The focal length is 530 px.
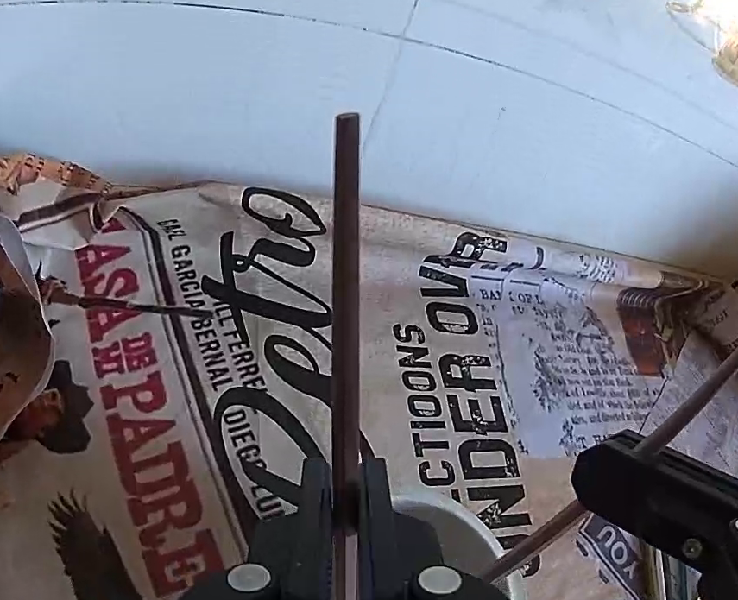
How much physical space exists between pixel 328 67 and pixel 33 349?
0.223 meters

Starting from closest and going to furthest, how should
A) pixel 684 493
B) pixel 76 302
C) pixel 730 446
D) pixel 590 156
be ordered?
pixel 684 493, pixel 76 302, pixel 590 156, pixel 730 446

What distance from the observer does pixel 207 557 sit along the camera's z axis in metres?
0.231

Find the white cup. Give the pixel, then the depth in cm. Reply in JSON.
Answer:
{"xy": [469, 538], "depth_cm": 18.4}

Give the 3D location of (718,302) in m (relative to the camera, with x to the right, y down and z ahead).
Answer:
(0.370, -0.005, 0.474)

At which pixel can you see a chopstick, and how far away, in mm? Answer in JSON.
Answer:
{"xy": [348, 305], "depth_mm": 128}

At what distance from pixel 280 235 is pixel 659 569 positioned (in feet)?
1.135

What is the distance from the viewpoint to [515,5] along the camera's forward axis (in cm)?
26.4

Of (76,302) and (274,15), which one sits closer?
(274,15)

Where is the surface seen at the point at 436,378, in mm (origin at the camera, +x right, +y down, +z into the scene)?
(45, 51, 347)

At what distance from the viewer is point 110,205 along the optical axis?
280 mm

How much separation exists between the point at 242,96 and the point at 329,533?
0.865ft

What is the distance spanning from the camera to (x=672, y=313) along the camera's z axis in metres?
0.497

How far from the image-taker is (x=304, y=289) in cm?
36.2

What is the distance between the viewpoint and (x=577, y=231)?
417 millimetres

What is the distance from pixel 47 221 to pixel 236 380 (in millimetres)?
153

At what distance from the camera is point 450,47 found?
0.928ft

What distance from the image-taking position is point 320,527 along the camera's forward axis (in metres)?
0.089

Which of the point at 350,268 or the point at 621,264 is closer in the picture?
the point at 350,268
